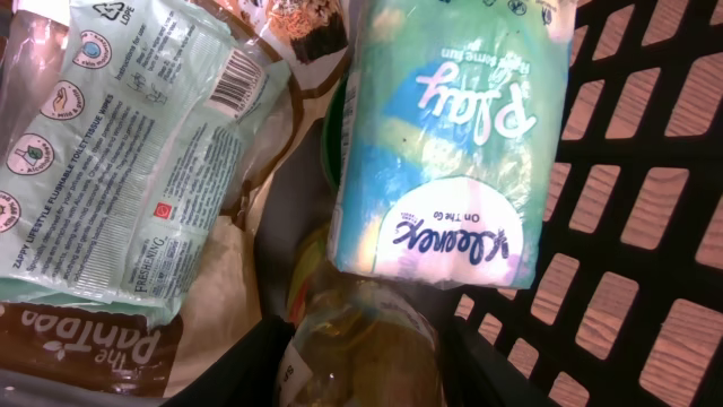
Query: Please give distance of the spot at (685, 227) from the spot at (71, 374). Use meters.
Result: Estimated: 0.219 m.
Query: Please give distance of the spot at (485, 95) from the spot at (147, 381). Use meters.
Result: Estimated: 0.169 m.
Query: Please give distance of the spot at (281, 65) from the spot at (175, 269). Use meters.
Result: Estimated: 0.102 m.
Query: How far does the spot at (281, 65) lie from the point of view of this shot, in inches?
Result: That's 6.8 in.
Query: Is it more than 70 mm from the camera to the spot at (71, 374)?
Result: Yes.
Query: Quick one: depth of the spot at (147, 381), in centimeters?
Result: It's 15.2 cm away.
